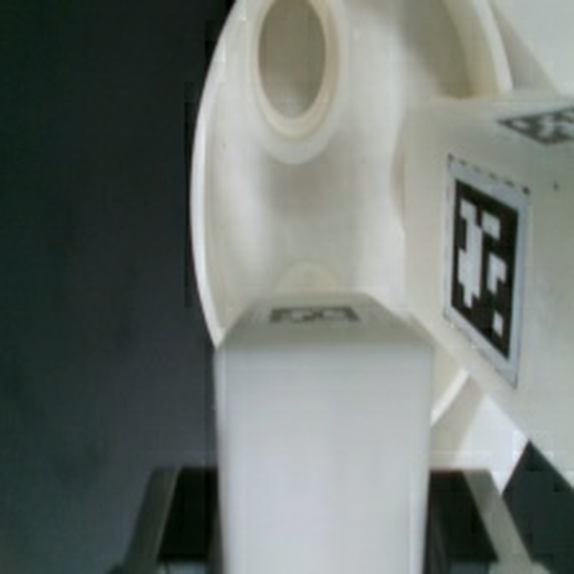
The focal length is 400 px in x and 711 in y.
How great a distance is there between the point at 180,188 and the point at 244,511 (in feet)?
0.32

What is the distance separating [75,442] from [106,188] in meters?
0.07

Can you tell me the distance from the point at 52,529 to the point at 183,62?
5.14 inches

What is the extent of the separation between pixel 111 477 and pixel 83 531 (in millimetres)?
21

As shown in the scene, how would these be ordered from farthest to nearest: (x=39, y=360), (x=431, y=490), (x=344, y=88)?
(x=39, y=360) → (x=344, y=88) → (x=431, y=490)

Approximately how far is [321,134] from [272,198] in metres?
0.02

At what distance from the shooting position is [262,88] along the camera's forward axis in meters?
0.14

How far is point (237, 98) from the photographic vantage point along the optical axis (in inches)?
5.52

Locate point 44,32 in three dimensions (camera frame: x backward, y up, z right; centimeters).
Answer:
(-14.4, 5.0, -8.8)

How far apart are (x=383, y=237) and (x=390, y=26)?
41mm

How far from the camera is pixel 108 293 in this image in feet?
0.53

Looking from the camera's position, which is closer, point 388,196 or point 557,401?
point 557,401

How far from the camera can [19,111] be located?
0.488ft

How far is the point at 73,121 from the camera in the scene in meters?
0.15

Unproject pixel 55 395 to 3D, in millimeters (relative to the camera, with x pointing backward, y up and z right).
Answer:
(-169, -27, -98)

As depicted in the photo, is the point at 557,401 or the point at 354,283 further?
the point at 354,283

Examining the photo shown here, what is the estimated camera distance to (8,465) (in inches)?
6.86

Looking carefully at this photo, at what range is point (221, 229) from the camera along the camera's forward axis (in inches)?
5.72

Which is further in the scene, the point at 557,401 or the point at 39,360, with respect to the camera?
the point at 39,360

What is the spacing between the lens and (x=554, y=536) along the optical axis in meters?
0.19

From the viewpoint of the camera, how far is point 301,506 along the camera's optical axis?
7.4cm

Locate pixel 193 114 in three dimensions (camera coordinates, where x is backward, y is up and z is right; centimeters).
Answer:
(-15.0, 3.5, -3.6)

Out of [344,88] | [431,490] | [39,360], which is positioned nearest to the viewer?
[431,490]
